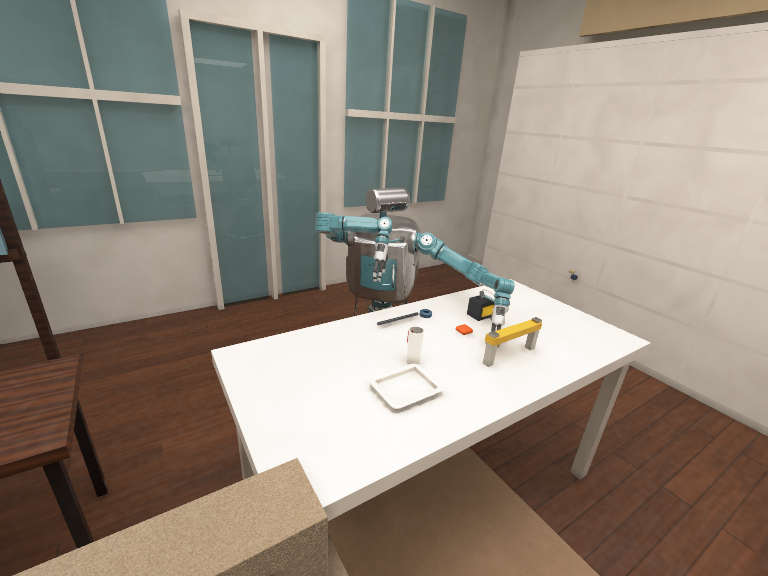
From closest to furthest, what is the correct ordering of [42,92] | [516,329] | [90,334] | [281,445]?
[281,445] → [516,329] → [42,92] → [90,334]

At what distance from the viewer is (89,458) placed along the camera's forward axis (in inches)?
66.11

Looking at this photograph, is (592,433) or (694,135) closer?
(592,433)

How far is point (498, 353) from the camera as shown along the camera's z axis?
5.098 feet

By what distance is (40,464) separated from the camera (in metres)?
1.139

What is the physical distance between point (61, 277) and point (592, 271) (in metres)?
4.160

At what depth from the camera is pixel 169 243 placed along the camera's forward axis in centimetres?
314.2

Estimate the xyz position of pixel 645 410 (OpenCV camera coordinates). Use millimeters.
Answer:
(1761, 825, 2564)

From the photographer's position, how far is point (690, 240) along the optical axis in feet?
8.443

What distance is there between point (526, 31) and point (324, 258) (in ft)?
10.274

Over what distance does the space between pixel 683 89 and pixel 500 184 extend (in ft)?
5.184

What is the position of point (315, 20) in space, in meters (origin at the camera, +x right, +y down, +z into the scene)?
(-0.558, -2.178, 3.101)

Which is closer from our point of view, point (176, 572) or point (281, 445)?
point (176, 572)

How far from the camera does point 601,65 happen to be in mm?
2853

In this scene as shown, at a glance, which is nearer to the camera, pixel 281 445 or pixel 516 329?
pixel 281 445

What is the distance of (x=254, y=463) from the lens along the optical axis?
39.36 inches

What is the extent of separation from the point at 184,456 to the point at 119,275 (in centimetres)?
177.8

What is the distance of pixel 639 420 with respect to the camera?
2470 mm

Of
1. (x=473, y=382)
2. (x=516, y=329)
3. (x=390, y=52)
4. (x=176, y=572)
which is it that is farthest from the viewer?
(x=390, y=52)

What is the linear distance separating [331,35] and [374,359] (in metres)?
2.997

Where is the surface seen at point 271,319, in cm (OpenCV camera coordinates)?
(-99.6, 27.9, 337.0)

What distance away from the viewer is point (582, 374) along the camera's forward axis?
1.456 meters

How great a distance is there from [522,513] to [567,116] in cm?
294.2
